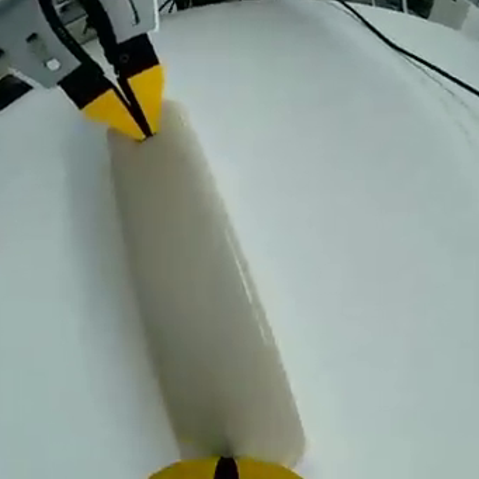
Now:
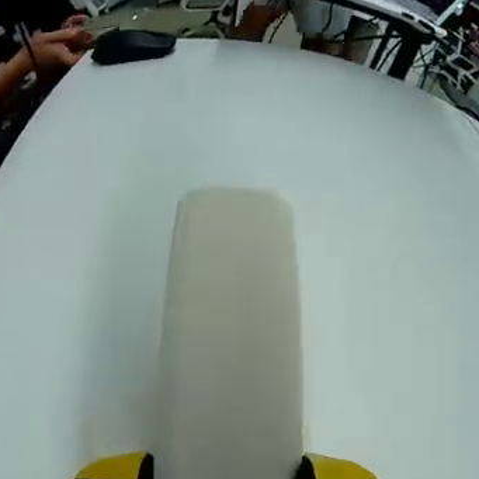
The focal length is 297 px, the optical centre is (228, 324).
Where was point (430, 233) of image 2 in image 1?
[284, 92]
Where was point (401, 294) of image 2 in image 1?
[263, 139]
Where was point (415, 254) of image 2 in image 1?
[271, 110]
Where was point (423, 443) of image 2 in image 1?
[338, 236]
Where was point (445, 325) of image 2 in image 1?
[320, 145]
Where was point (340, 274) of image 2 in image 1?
[204, 147]
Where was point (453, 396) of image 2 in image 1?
[354, 193]
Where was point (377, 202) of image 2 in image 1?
[226, 92]
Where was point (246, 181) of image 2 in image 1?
hidden
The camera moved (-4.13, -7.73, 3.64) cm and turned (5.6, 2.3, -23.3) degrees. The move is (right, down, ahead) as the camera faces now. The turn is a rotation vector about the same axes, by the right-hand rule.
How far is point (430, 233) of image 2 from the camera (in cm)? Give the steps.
Same point in image 1: (284, 92)
Lens distortion: too large to triangulate
Depth ≈ 17.8 cm
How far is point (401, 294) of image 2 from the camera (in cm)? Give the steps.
Same point in image 1: (263, 139)
Lens distortion: too large to triangulate
Depth ≈ 16.0 cm
